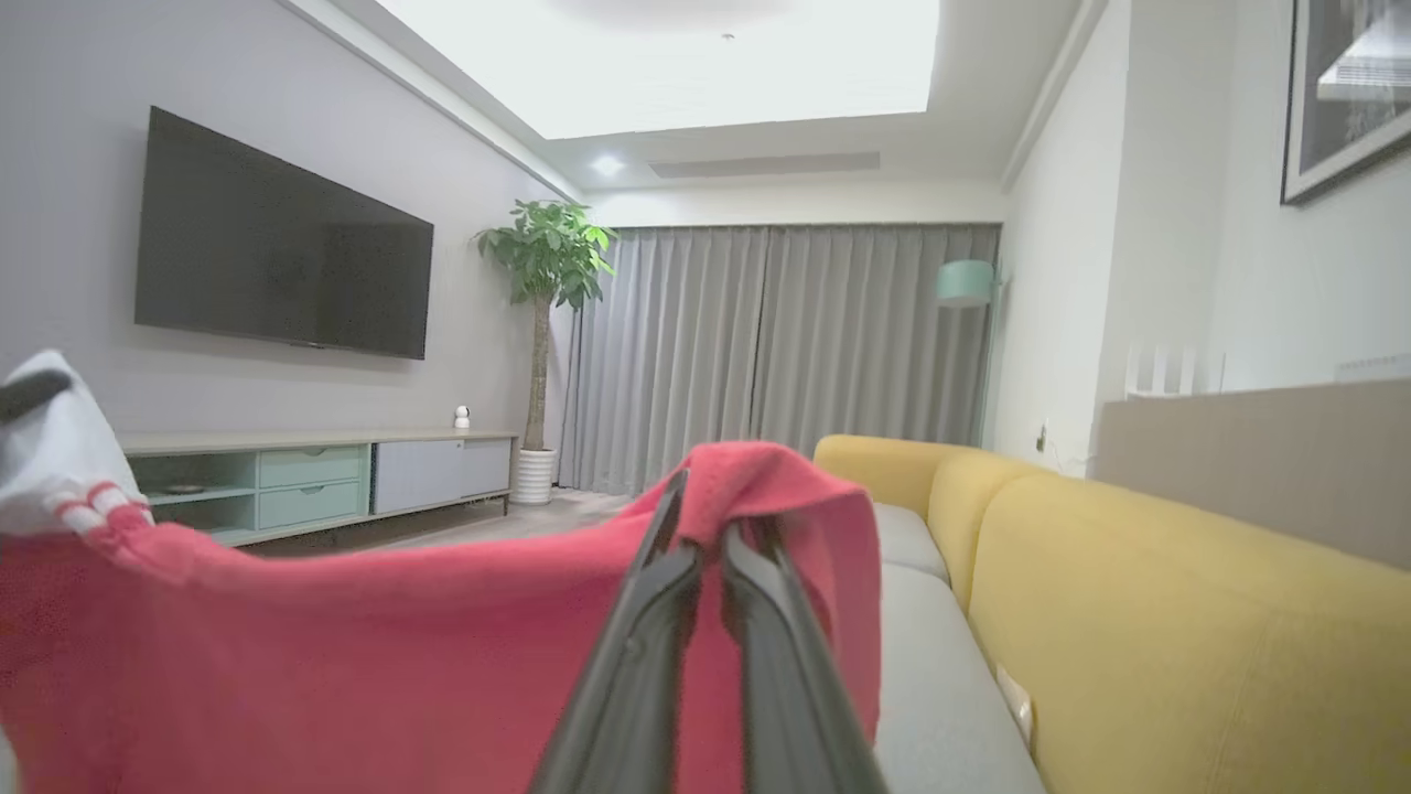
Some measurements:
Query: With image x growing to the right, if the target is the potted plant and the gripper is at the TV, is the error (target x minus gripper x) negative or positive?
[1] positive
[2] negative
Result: [1] positive
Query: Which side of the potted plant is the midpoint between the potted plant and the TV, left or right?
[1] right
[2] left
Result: [2] left
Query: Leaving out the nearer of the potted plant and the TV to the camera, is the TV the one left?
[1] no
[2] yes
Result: [1] no
